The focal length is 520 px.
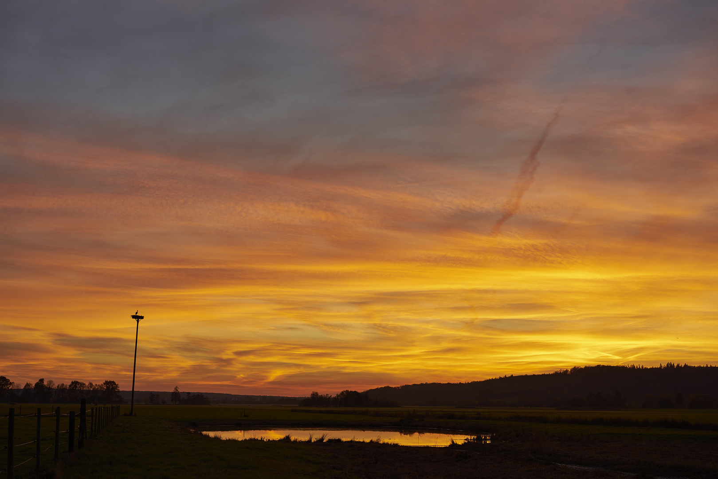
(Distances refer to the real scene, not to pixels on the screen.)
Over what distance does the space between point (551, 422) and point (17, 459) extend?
72365mm

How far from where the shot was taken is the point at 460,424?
3088 inches

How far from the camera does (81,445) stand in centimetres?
2567

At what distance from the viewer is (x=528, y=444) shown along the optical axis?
41.9 meters

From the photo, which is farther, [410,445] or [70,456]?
[410,445]

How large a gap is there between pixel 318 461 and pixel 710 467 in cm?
2249

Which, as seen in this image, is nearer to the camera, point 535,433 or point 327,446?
point 327,446

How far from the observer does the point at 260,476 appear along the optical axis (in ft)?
71.2

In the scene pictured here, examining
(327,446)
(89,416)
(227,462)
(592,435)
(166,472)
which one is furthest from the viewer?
(592,435)

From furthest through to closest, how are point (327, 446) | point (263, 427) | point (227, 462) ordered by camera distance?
point (263, 427) > point (327, 446) > point (227, 462)

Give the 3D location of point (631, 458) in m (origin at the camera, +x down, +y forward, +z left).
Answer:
(14.49, 34.12, -17.99)

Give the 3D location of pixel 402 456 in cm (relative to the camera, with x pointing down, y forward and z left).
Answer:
(1482, 3525, -300)

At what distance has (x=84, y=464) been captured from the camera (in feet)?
72.0

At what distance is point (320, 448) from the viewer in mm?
38719

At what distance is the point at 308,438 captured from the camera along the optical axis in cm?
5134

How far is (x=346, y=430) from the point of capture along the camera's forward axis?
220 feet

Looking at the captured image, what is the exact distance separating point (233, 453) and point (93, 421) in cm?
1148

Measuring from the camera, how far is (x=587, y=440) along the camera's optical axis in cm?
4684

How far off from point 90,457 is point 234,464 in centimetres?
650

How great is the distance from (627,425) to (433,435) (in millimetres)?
27060

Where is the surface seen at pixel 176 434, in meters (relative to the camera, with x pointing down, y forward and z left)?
(15.88, 41.97, 14.81)

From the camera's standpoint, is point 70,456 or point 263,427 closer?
point 70,456

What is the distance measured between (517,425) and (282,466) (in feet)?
171
